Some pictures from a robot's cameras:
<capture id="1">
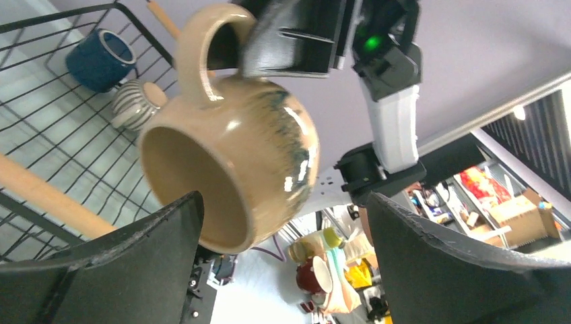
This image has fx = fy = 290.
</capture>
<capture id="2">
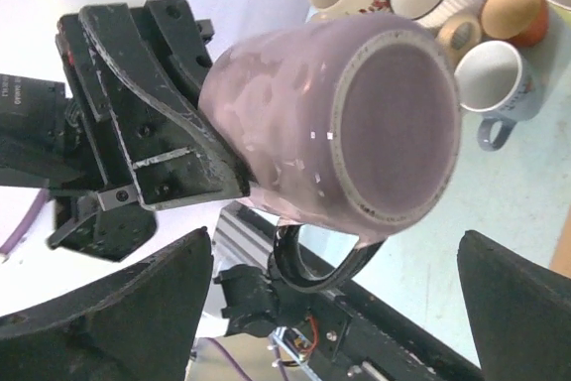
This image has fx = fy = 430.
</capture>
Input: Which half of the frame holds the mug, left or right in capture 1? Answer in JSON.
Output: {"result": "left"}
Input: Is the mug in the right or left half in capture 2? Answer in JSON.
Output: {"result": "right"}
